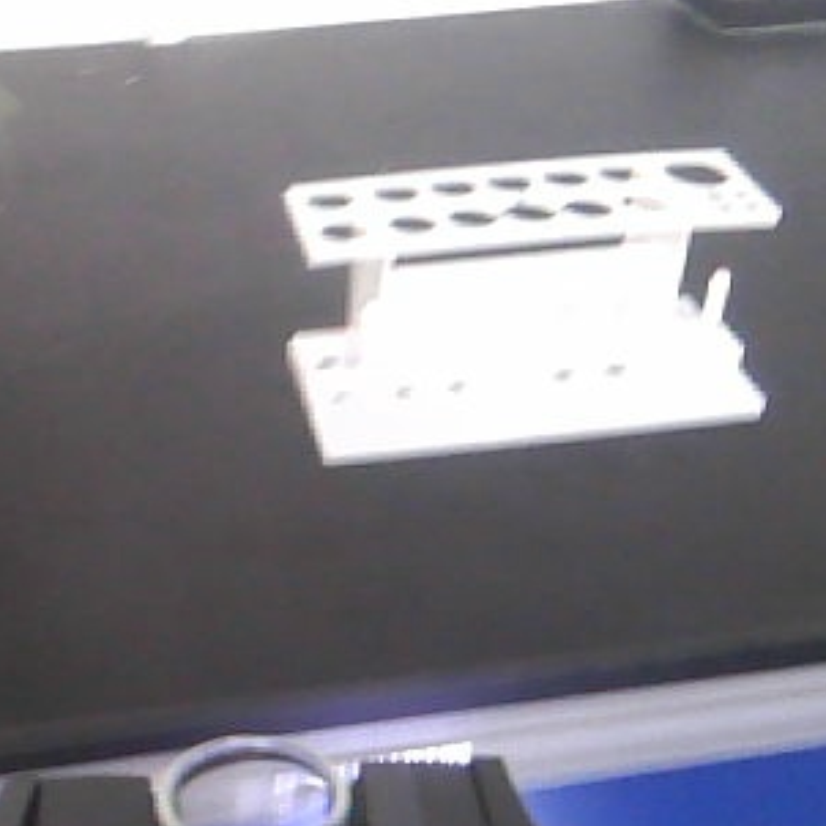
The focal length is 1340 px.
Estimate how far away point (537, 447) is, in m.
0.64
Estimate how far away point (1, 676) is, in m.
0.53
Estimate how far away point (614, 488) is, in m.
0.61
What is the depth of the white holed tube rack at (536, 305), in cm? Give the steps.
True size: about 13.8 cm
Endpoints: (521, 162), (551, 442)
Apparent size = sqrt((551 - 521)^2 + (442 - 162)^2) = 282 px
Distance = focal length * true size / apparent size = 1340 * 13.8 / 282 = 65.6 cm
